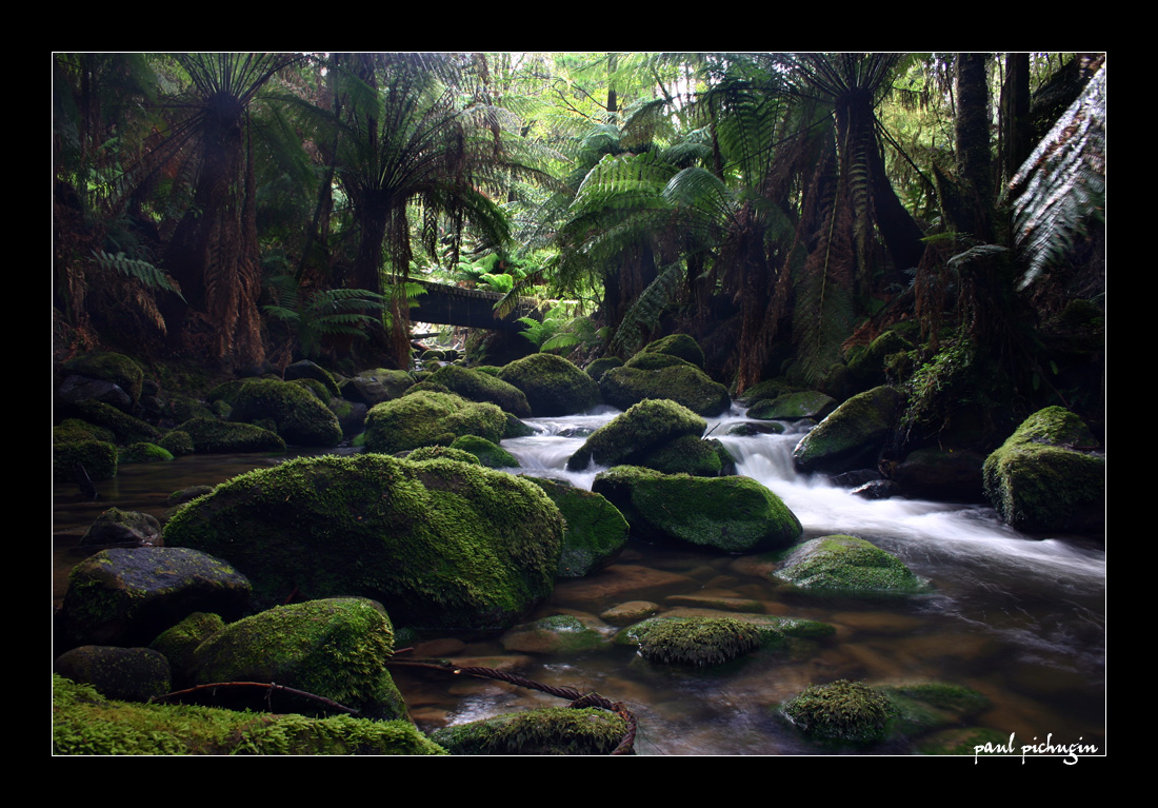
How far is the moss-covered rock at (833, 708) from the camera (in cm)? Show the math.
Edges: (783, 704), (894, 719)
Real size ≈ 37.2 cm
Apparent size = sqrt((894 - 783)^2 + (719 - 704)^2) = 112 px
Focal length ≈ 660 px
Distance = focal length * real size / apparent size = 660 * 37.2 / 112 = 219.2 cm
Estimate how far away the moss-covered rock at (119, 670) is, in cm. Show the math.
Edges: (54, 670), (171, 676)
Real size ≈ 35.9 cm
Apparent size = sqrt((171 - 54)^2 + (676 - 670)^2) = 117 px
Distance = focal length * real size / apparent size = 660 * 35.9 / 117 = 202.5 cm
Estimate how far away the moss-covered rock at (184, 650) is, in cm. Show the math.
Edges: (219, 616), (173, 687)
Real size ≈ 29.4 cm
Apparent size = sqrt((219 - 173)^2 + (687 - 616)^2) = 85 px
Distance = focal length * real size / apparent size = 660 * 29.4 / 85 = 228.3 cm
